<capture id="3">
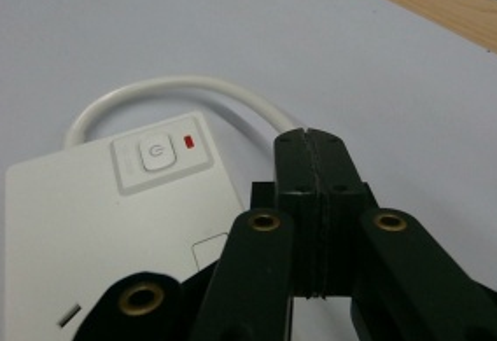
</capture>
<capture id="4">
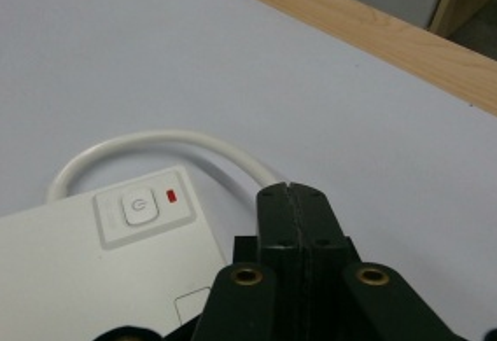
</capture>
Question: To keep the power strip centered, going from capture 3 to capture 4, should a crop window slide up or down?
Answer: down

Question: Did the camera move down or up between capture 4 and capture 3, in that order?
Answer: down

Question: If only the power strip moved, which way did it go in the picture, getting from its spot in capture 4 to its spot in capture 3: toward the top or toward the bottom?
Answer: toward the top

